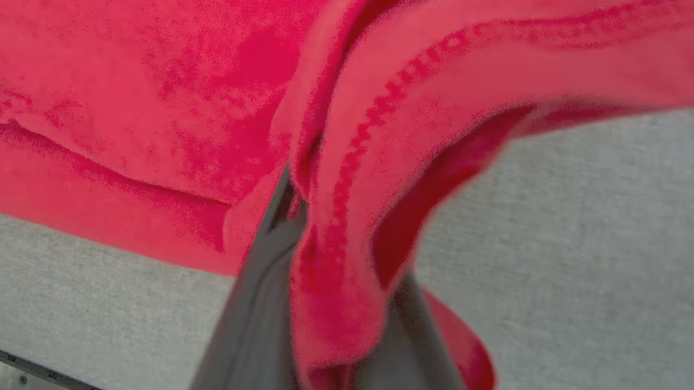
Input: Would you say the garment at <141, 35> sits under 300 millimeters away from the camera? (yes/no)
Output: yes
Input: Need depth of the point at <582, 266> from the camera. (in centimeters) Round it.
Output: 17 centimeters
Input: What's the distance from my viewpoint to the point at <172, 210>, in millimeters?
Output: 168 millimeters
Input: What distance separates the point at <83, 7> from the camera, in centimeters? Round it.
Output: 16 centimeters
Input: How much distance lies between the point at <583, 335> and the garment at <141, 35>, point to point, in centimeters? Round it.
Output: 19 centimeters
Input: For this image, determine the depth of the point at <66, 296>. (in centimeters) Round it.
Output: 19 centimeters
